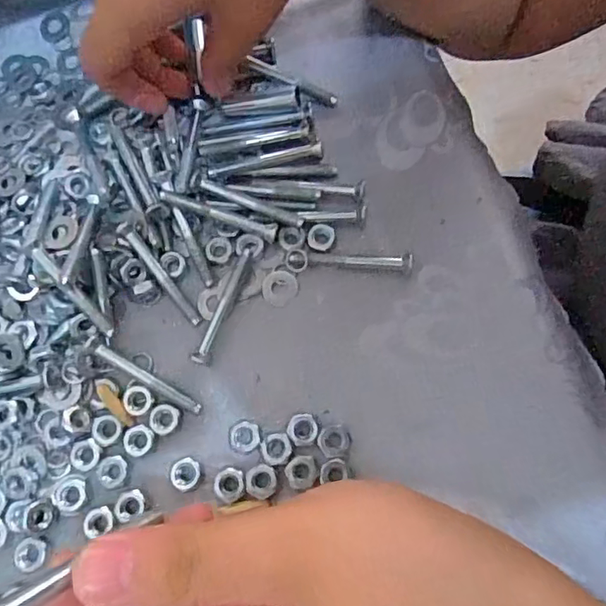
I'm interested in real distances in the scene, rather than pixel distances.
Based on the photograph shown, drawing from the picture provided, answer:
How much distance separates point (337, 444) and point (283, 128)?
15.6cm

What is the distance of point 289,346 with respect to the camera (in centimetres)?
24.7

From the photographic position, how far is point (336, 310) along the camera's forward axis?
250 mm

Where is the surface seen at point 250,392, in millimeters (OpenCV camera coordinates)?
(-23, 40, 240)

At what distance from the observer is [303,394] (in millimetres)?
240

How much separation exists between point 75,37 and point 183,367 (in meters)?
0.19

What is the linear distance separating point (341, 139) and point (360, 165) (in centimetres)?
1.8

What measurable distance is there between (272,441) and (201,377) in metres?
0.04

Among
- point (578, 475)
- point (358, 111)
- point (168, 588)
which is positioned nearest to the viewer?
point (168, 588)

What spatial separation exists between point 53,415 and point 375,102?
21.7cm

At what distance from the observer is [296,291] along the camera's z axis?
25.2 cm

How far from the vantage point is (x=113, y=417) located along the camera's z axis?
0.774ft

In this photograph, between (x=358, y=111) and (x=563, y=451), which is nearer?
(x=563, y=451)

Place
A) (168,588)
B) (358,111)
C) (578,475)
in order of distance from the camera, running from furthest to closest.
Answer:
(358,111), (578,475), (168,588)

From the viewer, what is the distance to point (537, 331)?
246mm

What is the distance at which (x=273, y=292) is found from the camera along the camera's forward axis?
25.1 cm

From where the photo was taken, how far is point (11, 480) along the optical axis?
23.0 centimetres

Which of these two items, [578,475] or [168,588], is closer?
[168,588]

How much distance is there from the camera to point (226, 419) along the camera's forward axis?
0.24 m

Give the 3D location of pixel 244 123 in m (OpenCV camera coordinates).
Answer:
(-0.029, -0.090, 0.272)

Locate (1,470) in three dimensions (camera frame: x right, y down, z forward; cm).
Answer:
(-12.7, 7.1, 23.2)

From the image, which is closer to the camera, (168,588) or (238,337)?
(168,588)

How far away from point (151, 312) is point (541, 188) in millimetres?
310
